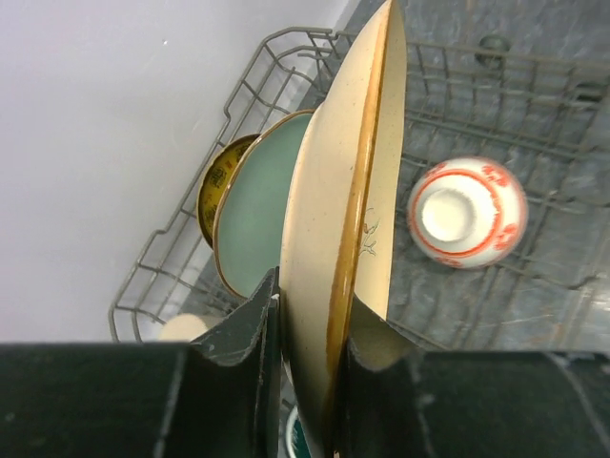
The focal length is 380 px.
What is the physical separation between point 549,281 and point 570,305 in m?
0.027

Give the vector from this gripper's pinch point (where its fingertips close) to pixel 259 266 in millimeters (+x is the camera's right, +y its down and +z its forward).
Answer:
(-49, 18, 226)

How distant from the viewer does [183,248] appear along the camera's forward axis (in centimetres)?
50.4

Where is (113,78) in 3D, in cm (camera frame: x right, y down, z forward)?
(-19.8, -15.2, 37.2)

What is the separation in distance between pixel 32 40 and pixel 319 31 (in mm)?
290

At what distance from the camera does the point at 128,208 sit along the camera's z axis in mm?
437

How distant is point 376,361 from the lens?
1.59 inches

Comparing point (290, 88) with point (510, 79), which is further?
point (290, 88)

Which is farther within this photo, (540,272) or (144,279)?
(144,279)

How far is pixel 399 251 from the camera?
16.76 inches

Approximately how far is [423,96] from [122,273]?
438mm

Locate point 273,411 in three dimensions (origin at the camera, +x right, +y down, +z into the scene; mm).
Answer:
(-8, 39, 80)

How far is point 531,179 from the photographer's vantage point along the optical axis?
39.1 centimetres

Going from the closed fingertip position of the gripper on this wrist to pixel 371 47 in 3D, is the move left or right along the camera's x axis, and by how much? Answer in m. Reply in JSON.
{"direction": "right", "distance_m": 0.018}

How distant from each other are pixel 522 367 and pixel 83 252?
46.8 cm

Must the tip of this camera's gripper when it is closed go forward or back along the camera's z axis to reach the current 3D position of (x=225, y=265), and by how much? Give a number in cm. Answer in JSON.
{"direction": "forward", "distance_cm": 18.2}

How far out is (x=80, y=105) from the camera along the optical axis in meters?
0.357

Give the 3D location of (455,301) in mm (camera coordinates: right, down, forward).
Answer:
(150, 73, 386)

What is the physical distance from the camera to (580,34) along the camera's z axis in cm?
41.7

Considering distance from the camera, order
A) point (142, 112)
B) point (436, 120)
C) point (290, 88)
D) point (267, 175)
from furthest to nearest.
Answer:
point (290, 88)
point (436, 120)
point (142, 112)
point (267, 175)

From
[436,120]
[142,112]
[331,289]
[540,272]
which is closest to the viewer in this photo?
[331,289]

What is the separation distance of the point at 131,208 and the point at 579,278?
18.89 inches

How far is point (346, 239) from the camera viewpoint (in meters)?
0.087

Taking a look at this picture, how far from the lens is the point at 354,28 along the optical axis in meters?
0.556

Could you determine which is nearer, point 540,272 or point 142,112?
point 540,272

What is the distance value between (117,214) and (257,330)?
1.328 ft

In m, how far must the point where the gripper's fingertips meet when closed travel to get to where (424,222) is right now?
0.231
